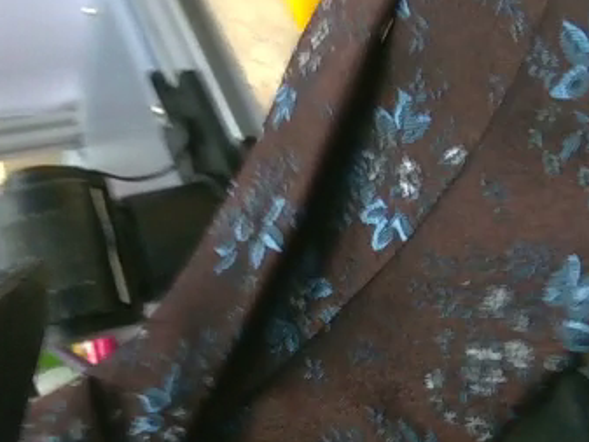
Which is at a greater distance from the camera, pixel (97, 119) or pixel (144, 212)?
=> Pixel (97, 119).
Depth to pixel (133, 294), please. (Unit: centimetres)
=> 34.1 cm.
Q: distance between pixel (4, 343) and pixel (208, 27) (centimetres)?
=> 32.2 cm.
